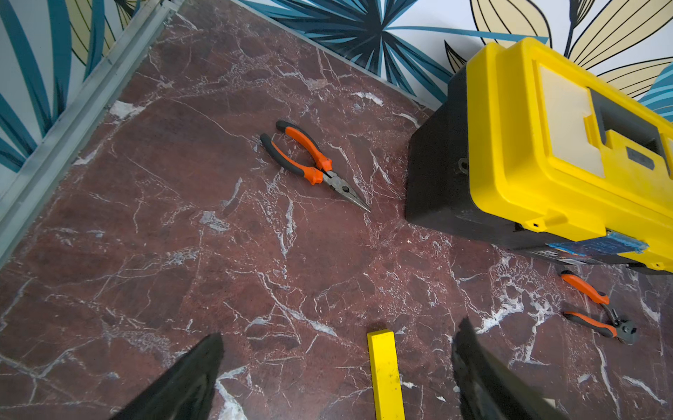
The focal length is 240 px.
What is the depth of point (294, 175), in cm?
30.9
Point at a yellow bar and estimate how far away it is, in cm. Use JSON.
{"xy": [389, 406], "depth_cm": 26.4}
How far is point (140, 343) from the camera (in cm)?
22.0
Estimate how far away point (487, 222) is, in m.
0.246
